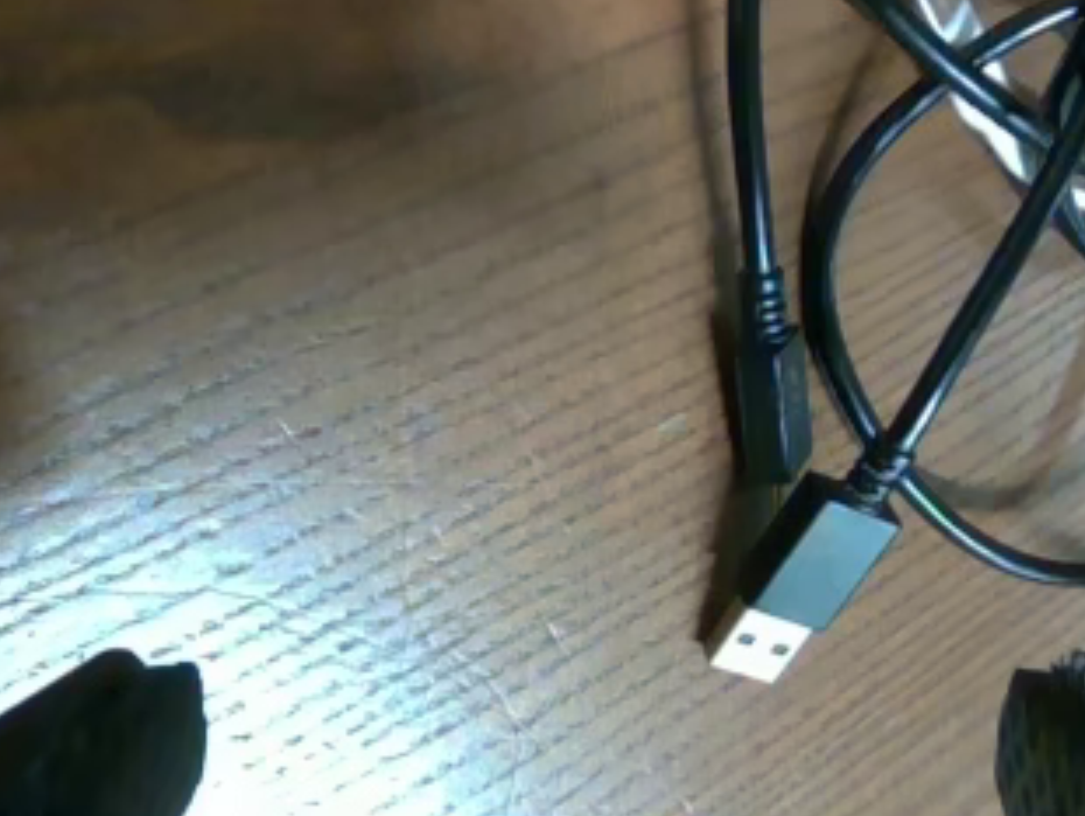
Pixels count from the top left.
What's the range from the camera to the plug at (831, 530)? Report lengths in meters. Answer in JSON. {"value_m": 0.166}
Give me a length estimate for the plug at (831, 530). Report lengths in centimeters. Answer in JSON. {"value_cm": 3.5}
